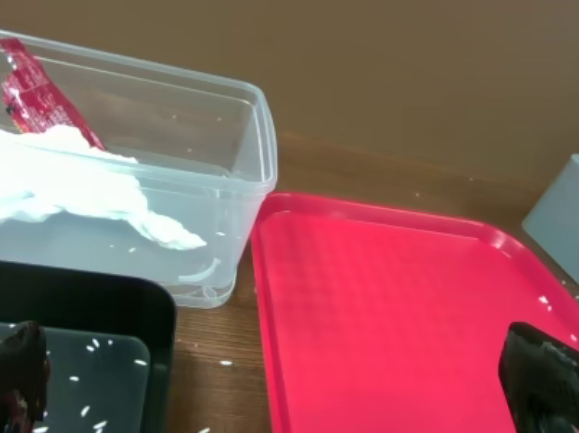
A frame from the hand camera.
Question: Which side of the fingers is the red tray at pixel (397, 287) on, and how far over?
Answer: Right by 10.1 centimetres

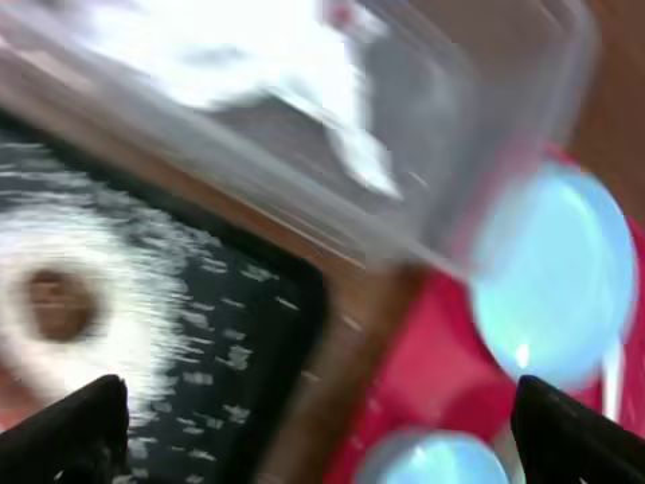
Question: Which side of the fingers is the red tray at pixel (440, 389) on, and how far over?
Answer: Right by 9.3 centimetres

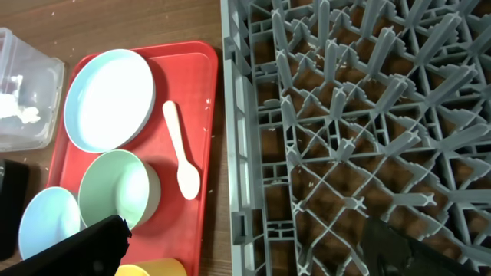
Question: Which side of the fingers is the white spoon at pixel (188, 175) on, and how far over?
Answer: Left by 7.9 centimetres

